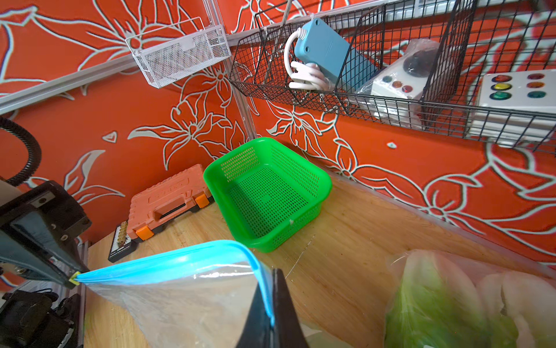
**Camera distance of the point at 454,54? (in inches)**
~9.8 in

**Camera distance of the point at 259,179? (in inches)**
~27.4 in

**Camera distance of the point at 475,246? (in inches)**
~15.0 in

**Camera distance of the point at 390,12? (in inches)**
~12.0 in

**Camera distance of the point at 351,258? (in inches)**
~16.5 in

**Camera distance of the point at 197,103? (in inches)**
~30.8 in

